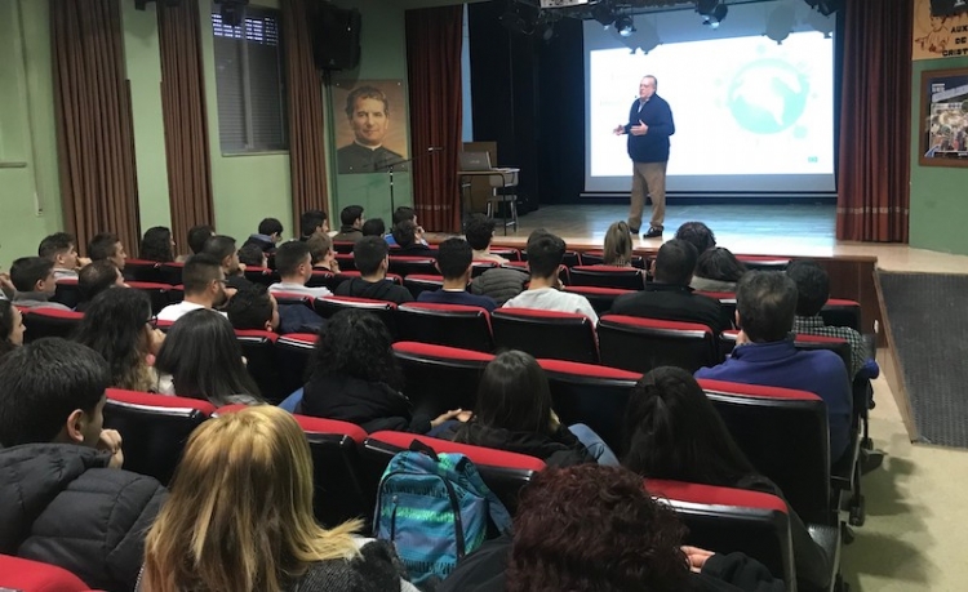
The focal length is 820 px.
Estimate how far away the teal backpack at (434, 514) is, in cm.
151.9
